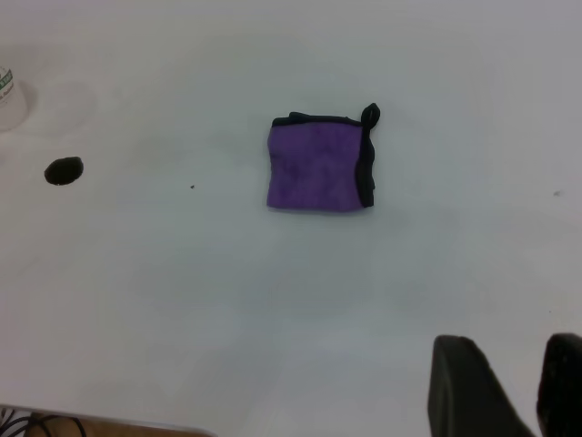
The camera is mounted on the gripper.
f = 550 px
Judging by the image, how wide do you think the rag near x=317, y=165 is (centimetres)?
11.2 centimetres
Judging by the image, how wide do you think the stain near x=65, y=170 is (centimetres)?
4.3 centimetres
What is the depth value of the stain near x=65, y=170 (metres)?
0.623 metres
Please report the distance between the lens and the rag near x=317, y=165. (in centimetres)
58.2 centimetres
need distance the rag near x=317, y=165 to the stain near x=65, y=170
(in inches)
11.2 inches
